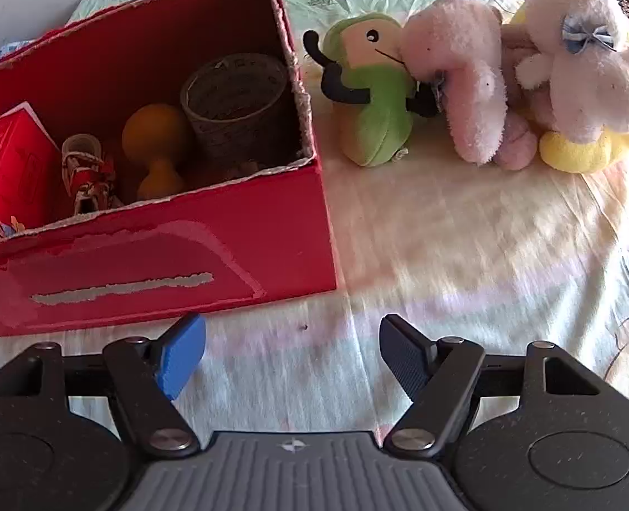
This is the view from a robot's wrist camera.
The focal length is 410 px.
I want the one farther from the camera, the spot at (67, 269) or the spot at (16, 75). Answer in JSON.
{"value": "spot at (16, 75)"}
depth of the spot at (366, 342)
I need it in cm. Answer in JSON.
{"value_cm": 25.3}
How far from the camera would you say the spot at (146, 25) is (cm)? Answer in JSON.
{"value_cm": 25.6}
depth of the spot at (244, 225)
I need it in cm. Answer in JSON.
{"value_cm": 18.1}
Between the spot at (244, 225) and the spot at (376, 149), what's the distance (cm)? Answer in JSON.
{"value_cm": 13.9}
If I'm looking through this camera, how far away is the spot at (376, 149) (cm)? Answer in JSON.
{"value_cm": 28.2}
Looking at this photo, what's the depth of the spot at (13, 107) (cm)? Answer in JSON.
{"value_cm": 28.3}
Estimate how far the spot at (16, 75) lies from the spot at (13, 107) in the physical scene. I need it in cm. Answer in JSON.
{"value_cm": 4.0}
